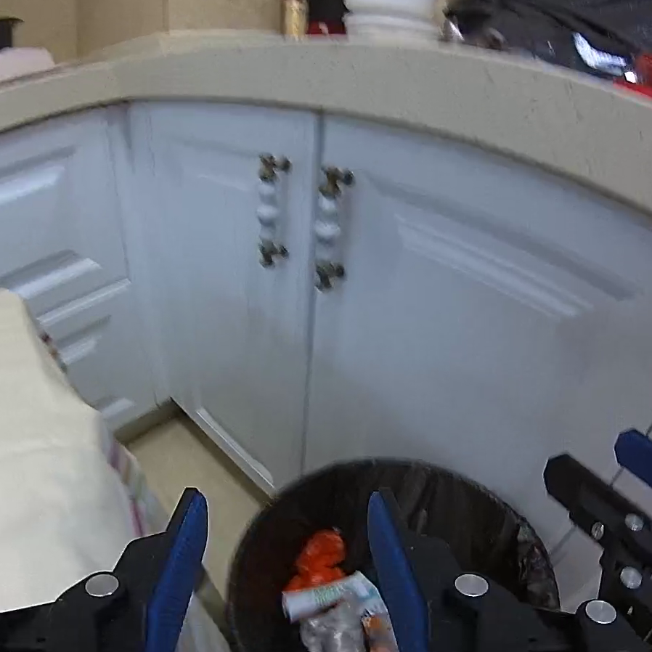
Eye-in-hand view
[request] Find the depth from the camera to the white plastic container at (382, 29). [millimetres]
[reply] 573
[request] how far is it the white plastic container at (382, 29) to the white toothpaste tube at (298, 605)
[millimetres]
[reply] 852
